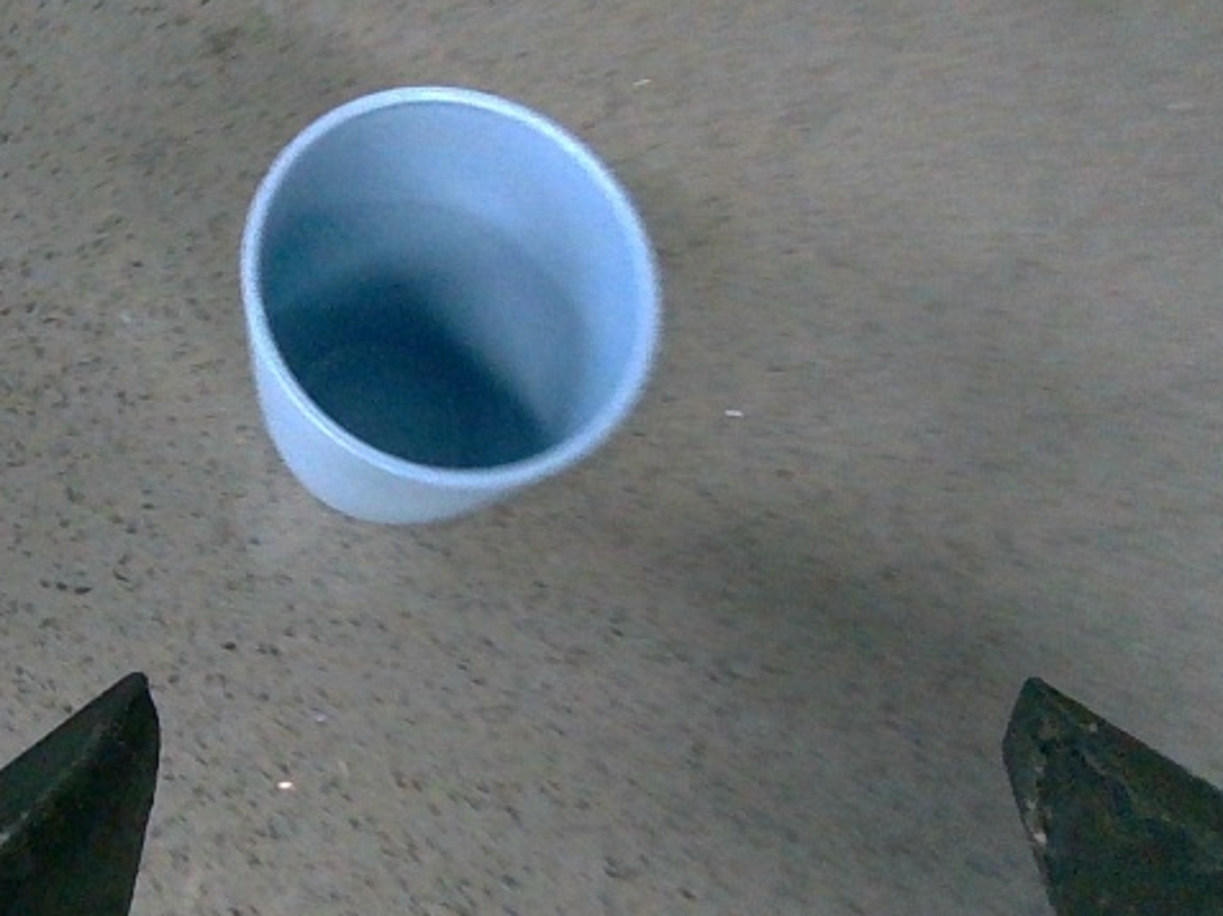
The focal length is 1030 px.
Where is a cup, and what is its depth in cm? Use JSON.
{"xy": [449, 280], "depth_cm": 25.2}
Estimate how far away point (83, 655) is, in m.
0.25
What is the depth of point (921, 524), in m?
0.32
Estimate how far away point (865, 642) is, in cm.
30.4
